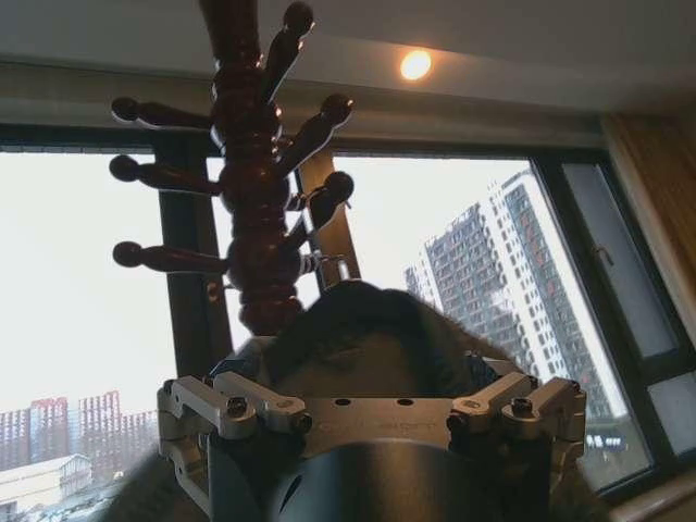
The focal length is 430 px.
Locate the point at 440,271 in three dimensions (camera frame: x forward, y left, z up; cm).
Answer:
(202.6, -45.2, -3.8)

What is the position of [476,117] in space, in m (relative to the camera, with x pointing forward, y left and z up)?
(2.206, -0.680, 0.758)

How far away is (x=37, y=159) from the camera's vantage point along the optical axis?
1505 mm

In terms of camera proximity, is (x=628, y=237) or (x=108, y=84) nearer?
(x=108, y=84)

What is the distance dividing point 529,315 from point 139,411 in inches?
69.74

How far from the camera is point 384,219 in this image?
2.002m

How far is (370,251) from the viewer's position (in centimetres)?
190.6

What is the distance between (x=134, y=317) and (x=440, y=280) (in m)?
1.306

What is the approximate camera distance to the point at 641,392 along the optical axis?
2.120m

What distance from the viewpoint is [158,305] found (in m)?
1.471

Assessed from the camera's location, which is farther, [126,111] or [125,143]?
[125,143]

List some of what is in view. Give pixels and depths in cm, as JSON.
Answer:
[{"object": "stand", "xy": [256, 218], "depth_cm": 46.7}]

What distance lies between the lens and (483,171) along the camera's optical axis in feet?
7.720

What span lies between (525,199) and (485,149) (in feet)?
1.195

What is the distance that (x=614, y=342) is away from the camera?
218.3 centimetres

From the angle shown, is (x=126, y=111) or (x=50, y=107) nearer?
(x=126, y=111)

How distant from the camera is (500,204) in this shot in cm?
231.5

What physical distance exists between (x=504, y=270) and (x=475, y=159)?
0.645m
